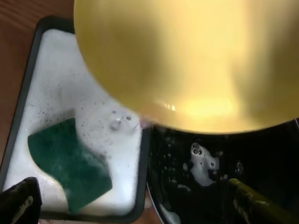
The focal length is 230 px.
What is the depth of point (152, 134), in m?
0.370
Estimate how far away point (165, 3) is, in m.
0.159
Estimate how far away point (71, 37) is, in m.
0.353
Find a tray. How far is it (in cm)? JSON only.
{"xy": [19, 116], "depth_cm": 30.8}
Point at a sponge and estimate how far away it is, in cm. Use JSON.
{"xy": [71, 166], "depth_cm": 30.1}
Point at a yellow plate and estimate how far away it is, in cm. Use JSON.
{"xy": [215, 47], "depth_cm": 17.0}
